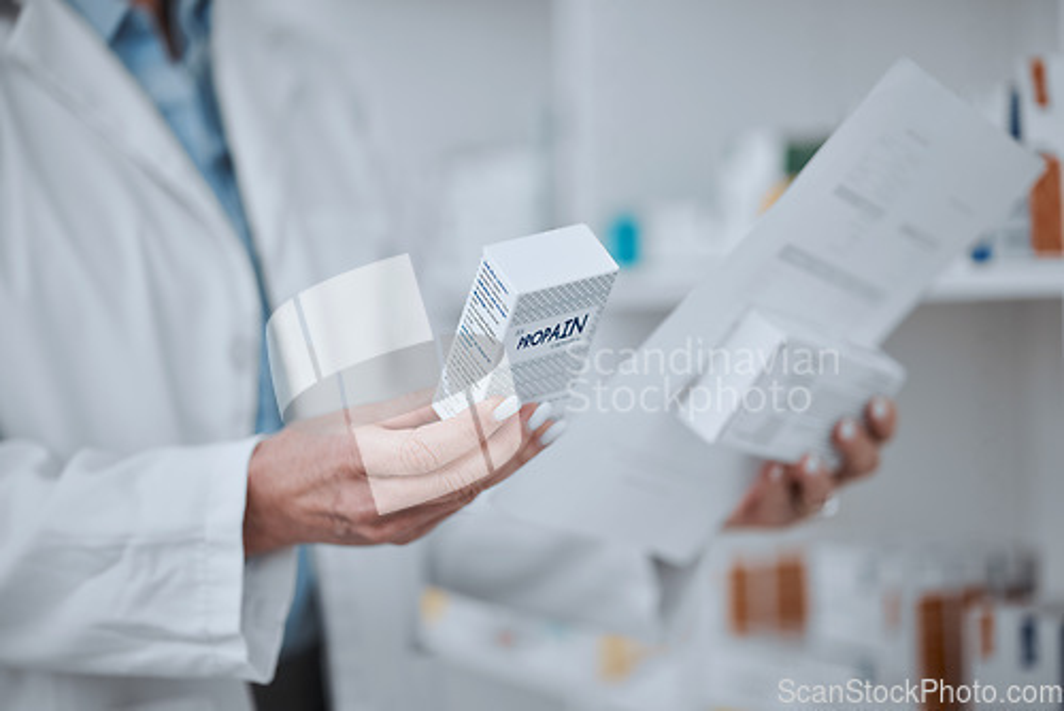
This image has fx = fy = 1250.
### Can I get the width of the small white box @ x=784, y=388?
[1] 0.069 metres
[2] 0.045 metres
[1] 0.069 metres

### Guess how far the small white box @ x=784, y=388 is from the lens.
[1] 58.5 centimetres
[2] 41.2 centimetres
[1] 58.5 centimetres

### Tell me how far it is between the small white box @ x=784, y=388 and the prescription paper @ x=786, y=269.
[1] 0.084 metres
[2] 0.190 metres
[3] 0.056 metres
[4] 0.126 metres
[3] 0.056 metres

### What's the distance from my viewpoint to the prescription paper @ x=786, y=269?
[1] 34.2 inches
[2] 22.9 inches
[2] 22.9 inches

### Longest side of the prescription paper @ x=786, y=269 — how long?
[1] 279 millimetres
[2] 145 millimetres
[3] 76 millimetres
[1] 279 millimetres

